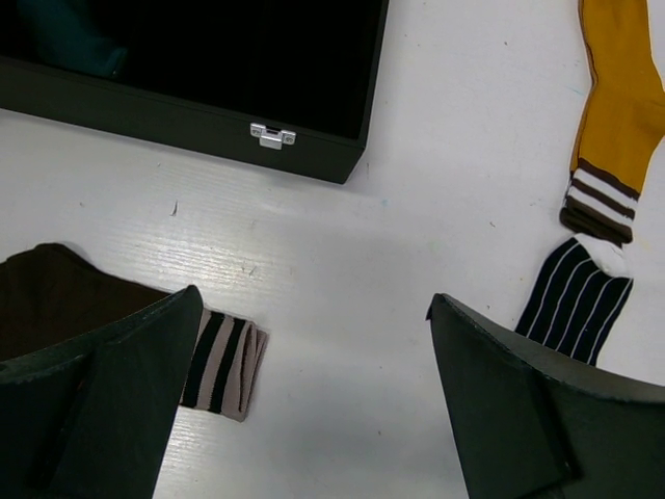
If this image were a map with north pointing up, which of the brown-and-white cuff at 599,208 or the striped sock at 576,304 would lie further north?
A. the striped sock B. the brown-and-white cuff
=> B. the brown-and-white cuff
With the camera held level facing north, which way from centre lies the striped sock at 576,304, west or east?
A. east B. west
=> A. east
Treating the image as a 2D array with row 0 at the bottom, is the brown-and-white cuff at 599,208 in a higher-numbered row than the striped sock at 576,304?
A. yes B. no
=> A. yes
